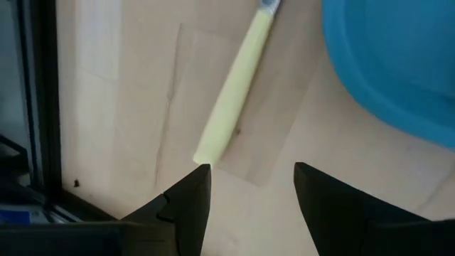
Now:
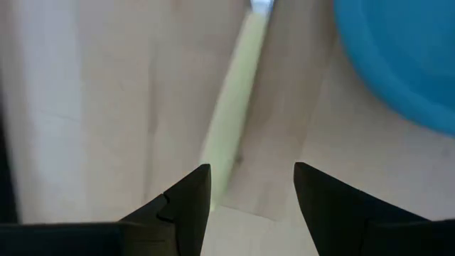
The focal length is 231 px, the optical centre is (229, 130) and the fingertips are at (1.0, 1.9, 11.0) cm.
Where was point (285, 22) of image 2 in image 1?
[287, 20]
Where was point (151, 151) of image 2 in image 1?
[168, 114]
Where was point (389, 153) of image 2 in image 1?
[363, 141]
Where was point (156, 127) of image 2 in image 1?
[174, 95]
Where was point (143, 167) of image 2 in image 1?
[160, 127]
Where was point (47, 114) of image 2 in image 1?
[89, 73]
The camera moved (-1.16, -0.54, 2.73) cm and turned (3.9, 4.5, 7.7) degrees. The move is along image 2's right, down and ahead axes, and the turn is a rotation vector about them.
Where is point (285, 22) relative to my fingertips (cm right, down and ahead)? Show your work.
In image 1: (287, 20)
Lens distortion: small
With the camera's turn undone = (287, 20) rotated by (-3.9, -4.5, -7.7) degrees = (253, 35)
Disparity in x = 253 - 285 = -32 px
Pixels from centre = 253 - 229 = 24 px
Depth = (focal length · move right - pixels from centre · move ahead) / disparity = (231 · (-1.16) - 24 · 2.73) / (-32) = (-267.96 - 65.52) / (-32) = -333.48 / (-32) = 10.4 cm
Right of the camera = (x - centre x) · depth / focal length = (285 - 229) · 10.4 / 231 = 2.5 cm
Down from the camera = (y - centre y) · depth / focal length = (22 - 130) · 10.4 / 231 = -4.9 cm
Offset = (right, down, depth) - fingertips = (2.5, -4.9, 10.4) - (1.0, 1.9, 11.0) = (1.5, -6.8, -0.6) cm
Between the fingers? no
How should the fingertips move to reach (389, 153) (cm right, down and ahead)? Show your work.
In image 1: (363, 141)
Lens distortion: small
With the camera's turn undone = (363, 141) rotated by (-3.9, -4.5, -7.7) degrees = (341, 140)
Disparity in x = 341 - 389 = -48 px
Pixels from centre = 341 - 229 = 112 px
Depth = (focal length · move right - pixels from centre · move ahead) / disparity = (231 · (-1.16) - 112 · 2.73) / (-48) = (-267.96 - 305.76) / (-48) = -573.72 / (-48) = 12.0 cm
Right of the camera ≈ 8.5 cm
Down from the camera ≈ 1.2 cm
Offset = (right, down, depth) - fingertips = (8.5, 1.2, 12.0) - (1.0, 1.9, 11.0) = (7.5, -0.7, 1.0) cm
Between the fingers? no
